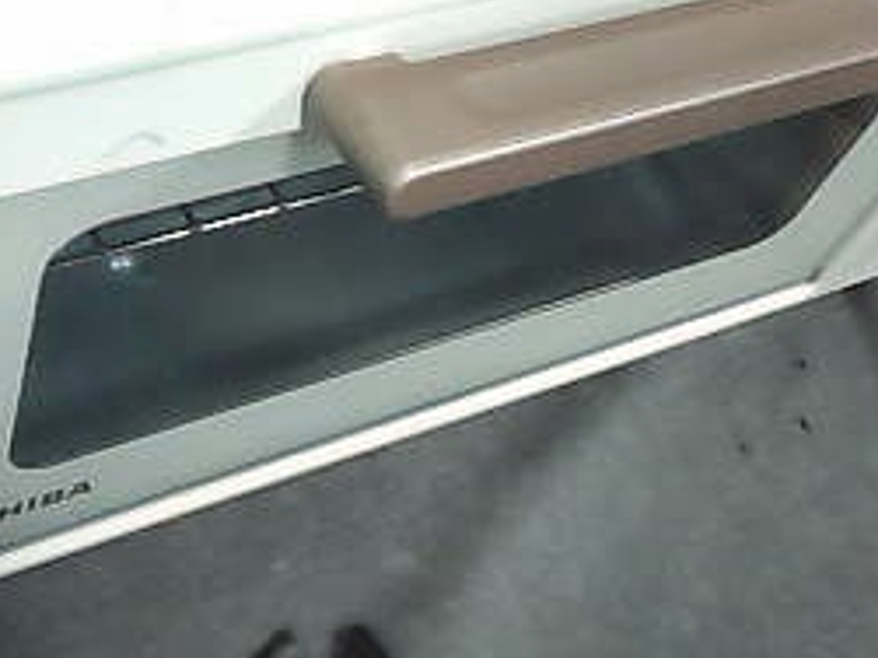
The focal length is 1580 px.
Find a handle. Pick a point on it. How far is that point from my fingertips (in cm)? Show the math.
Where the fingertips would meet: at (323, 617), depth ≈ 13.3 cm
Handle: at (442, 134), depth ≈ 25.4 cm
Ahead = object depth - fingertip depth = 25.4 - 13.3 = 12.1 cm
Right of the fingertips ≈ 1.9 cm
Down from the fingertips ≈ -5.3 cm
Straight-line distance = sqrt(ahead^2 + right^2 + down^2) = sqrt(12.1^2 + 1.9^2 + (-5.3)^2) = 13.3 cm
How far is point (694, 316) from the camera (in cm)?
46.3
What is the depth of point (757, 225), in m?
0.433
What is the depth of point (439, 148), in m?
0.252
